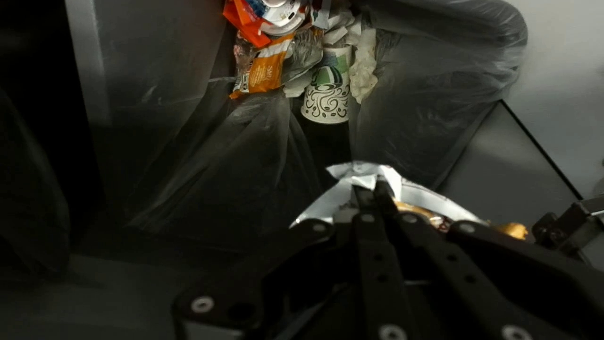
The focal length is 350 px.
Measure the width of the paper cup near x=328, y=90 from the image. (Unit: centimetres) Digits only. -> 5.8
how long is the paper cup near x=328, y=90 actually, not in the image
(Unit: centimetres) Digits only. -> 10.9
Tell me the distance between the camera and the trash can near x=208, y=166. (Unit: centimetres) Digits only. -> 48.5
